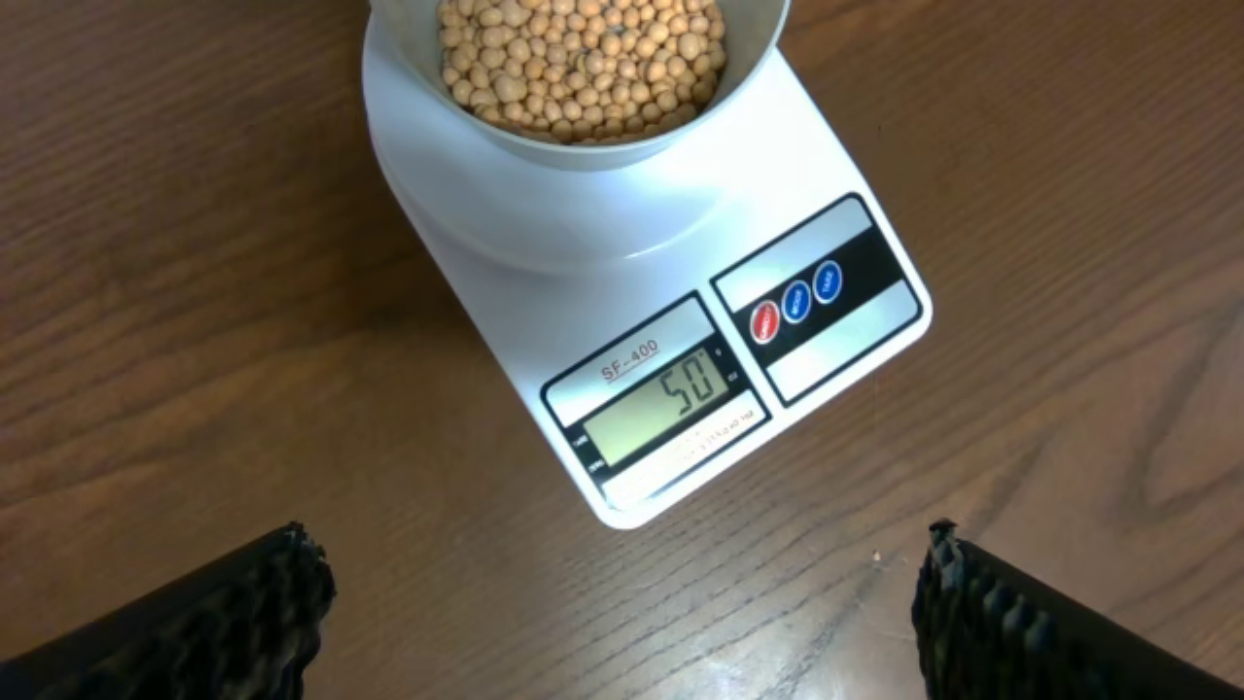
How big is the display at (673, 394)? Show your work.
Actual span ≈ 5.1 cm
Opposite edges: (596, 444), (716, 368)
Apparent span = √((716 - 596)² + (444 - 368)²) = 142 px
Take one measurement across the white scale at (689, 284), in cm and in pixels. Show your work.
Actual span ≈ 15.0 cm
Opposite edges: (463, 302), (803, 89)
Apparent span = √((803 - 463)² + (302 - 89)²) = 401 px
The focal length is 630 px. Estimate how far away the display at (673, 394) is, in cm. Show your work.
Depth = focal length × actual span / apparent span = 630 × 5.1 / 142 = 22.6 cm
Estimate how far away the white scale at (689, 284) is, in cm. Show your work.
Depth = focal length × actual span / apparent span = 630 × 15.0 / 401 = 23.6 cm
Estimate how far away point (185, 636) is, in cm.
6.9
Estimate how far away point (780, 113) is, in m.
0.237
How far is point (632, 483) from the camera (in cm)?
22.4
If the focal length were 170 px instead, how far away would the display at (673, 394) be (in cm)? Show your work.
Depth = focal length × actual span / apparent span = 170 × 5.1 / 142 = 6.1 cm
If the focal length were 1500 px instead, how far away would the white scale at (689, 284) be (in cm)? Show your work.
Depth = focal length × actual span / apparent span = 1500 × 15.0 / 401 = 56.1 cm
